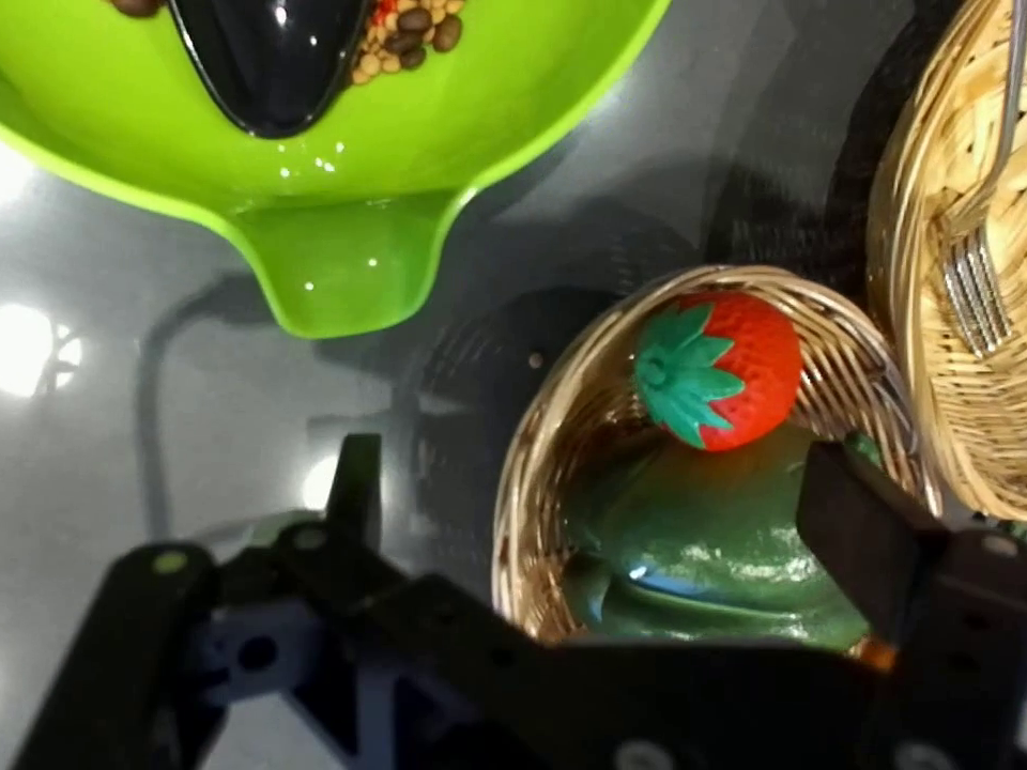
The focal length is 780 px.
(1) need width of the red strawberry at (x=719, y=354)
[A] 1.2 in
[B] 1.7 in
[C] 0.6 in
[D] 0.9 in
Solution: [B]
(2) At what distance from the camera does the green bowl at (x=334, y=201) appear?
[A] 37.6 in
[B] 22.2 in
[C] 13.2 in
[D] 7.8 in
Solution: [D]
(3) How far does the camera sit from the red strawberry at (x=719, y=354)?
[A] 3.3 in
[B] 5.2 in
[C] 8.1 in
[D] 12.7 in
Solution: [C]
